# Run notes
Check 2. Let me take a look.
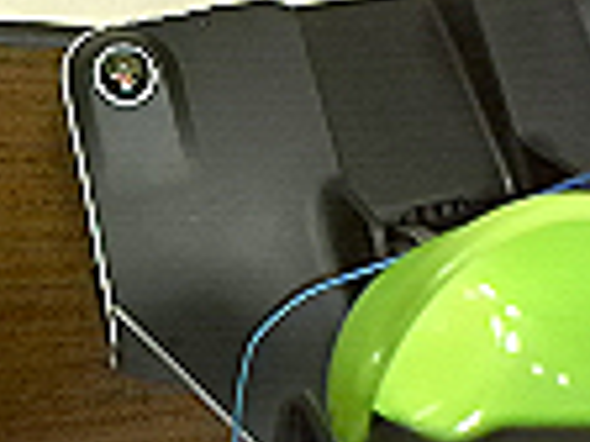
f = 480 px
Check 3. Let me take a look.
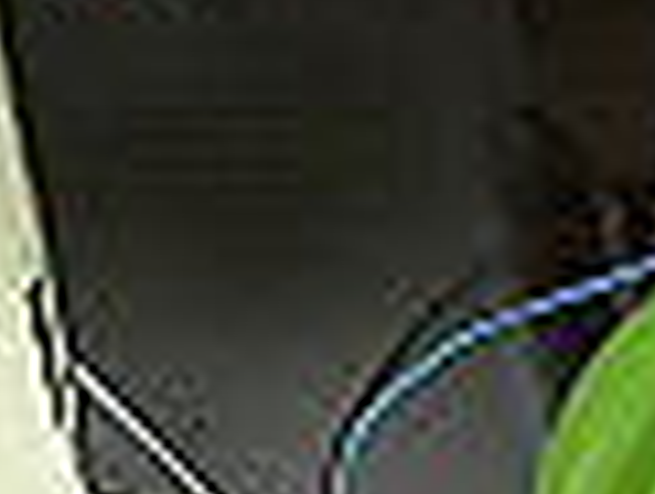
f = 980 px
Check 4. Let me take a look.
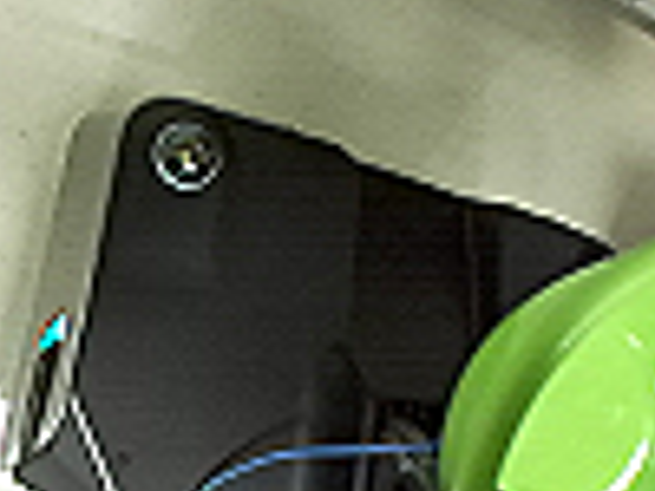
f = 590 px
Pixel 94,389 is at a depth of 424 mm.
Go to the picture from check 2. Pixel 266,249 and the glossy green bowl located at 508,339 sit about 271 mm from each other.
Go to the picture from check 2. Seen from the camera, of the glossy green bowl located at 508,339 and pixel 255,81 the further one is pixel 255,81.
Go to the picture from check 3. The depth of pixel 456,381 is 407 mm.
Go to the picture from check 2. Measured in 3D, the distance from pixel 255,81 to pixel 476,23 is 256 mm.
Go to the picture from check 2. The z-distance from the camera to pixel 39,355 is 625 mm.
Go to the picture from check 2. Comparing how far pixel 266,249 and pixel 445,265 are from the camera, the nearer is pixel 445,265.
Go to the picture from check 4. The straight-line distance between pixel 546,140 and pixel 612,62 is 288 mm.
